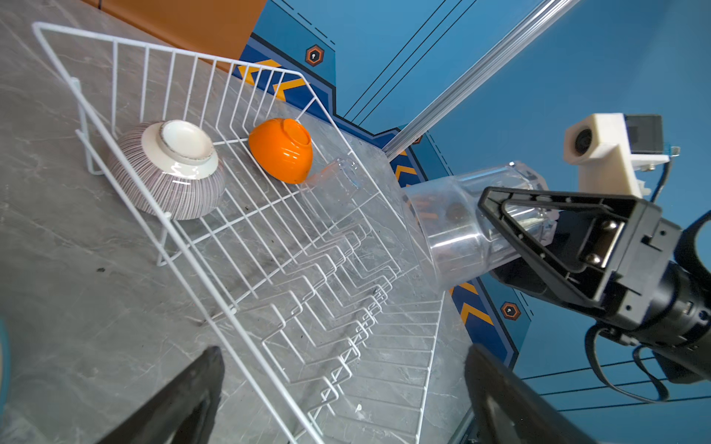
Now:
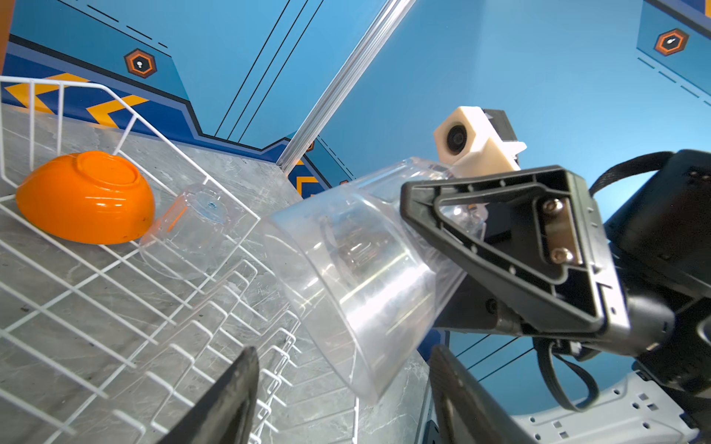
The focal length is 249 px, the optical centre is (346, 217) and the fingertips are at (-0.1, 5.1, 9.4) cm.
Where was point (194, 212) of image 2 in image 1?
[341, 174]
